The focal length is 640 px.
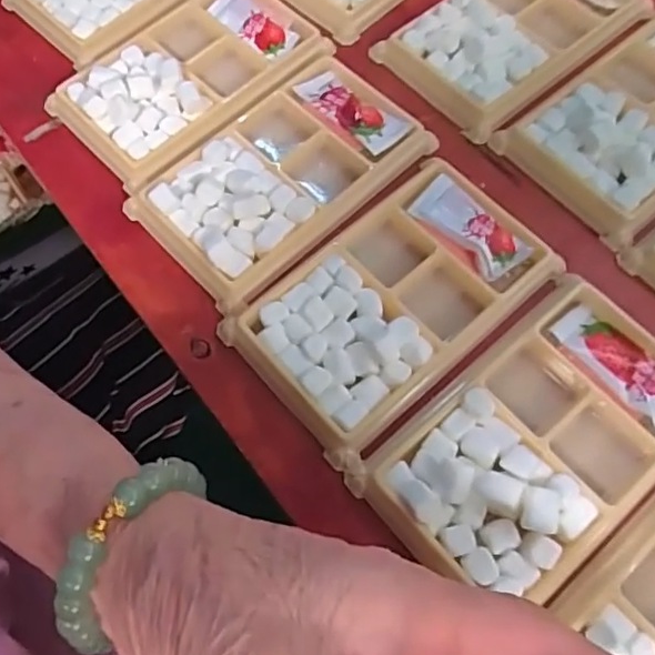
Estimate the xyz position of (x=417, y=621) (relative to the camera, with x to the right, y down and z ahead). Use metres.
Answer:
(0.021, 0.071, 0.163)

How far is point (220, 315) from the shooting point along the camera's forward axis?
11.04 inches

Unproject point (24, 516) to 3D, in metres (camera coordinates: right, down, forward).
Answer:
(-0.091, 0.057, 0.186)

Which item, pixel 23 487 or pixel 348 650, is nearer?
pixel 348 650

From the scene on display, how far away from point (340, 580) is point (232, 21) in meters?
0.293

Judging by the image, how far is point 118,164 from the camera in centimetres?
30.1

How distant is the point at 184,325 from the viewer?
0.278 m

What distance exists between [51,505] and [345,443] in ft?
0.375

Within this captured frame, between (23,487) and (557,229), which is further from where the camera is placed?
(557,229)

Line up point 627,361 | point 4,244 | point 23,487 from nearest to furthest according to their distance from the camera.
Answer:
point 23,487, point 627,361, point 4,244

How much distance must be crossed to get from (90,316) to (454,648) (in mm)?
364

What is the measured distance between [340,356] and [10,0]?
0.925 feet

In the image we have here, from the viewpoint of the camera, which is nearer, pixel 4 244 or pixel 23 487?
pixel 23 487

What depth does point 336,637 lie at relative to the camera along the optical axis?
159mm

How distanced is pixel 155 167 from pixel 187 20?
10.2 cm

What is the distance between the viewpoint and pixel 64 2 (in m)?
0.328

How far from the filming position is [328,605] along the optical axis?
0.521ft

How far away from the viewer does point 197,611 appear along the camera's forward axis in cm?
14.9

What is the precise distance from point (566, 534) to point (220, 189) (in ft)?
0.654

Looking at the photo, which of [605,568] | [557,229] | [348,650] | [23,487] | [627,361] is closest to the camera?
[348,650]

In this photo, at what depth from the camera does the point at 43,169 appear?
1.008ft

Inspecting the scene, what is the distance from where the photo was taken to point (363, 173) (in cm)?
30.1

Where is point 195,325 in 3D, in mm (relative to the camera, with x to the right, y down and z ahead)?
(-59, -1, 278)
